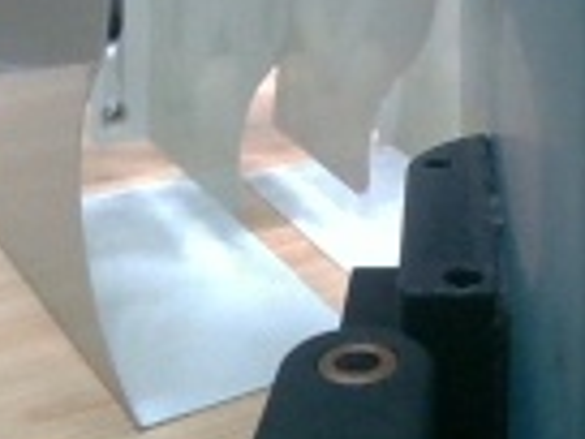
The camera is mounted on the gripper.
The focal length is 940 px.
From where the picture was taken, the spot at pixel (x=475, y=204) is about 11.0 cm away.
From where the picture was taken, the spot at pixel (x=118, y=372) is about 28.6 cm away.
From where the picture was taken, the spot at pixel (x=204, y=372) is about 30.6 cm away.
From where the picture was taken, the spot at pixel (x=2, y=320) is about 32.3 cm away.
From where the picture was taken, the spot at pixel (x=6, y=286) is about 34.1 cm away.
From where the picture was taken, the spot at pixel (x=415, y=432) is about 7.3 cm away.
